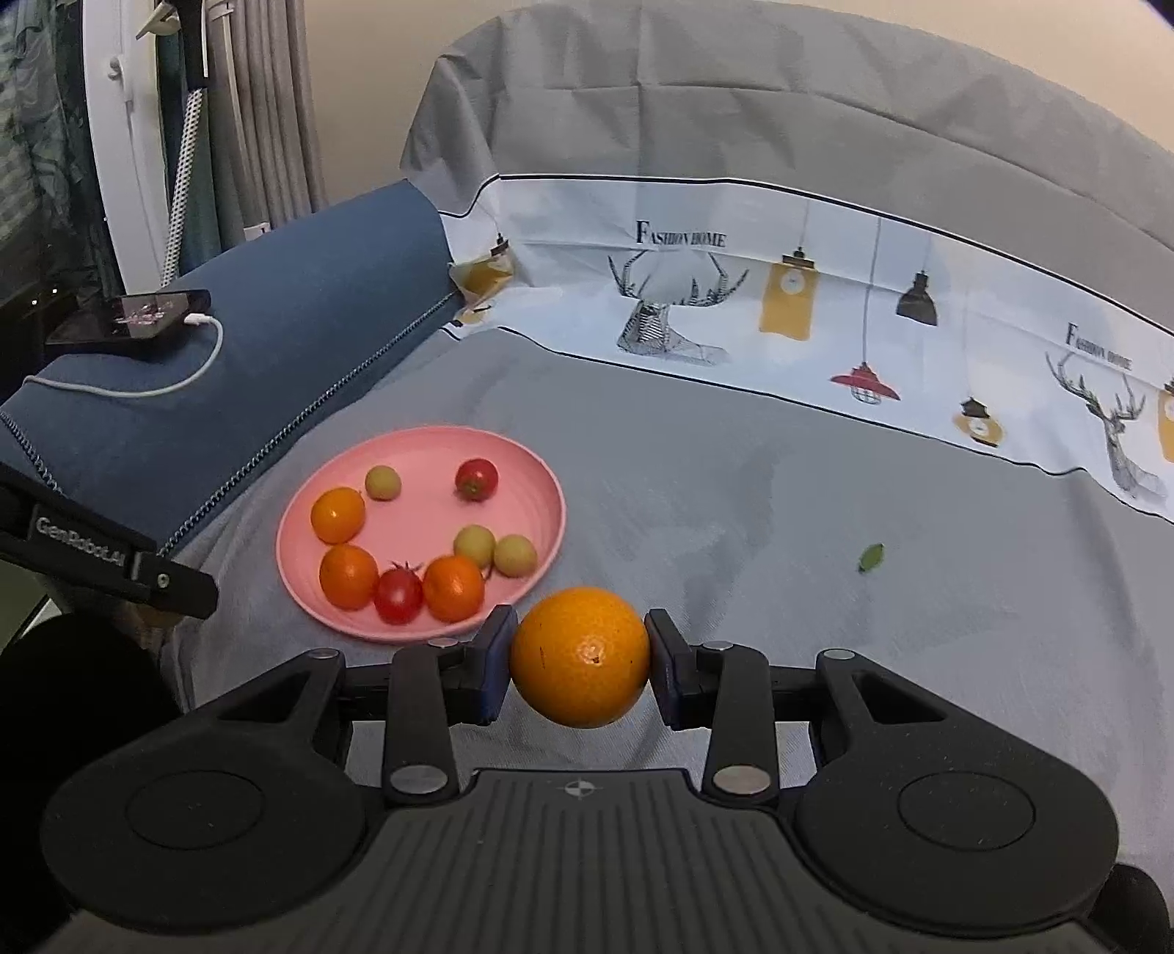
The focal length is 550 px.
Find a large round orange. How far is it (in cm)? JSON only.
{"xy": [454, 588], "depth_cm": 29.3}
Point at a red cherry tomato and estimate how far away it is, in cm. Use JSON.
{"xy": [475, 475], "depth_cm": 37.4}
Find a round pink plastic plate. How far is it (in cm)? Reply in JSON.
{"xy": [413, 528], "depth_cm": 36.2}
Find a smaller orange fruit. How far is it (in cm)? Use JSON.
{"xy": [348, 574], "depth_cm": 29.7}
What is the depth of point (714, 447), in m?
0.441
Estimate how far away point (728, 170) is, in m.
0.529
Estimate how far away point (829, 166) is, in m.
0.492
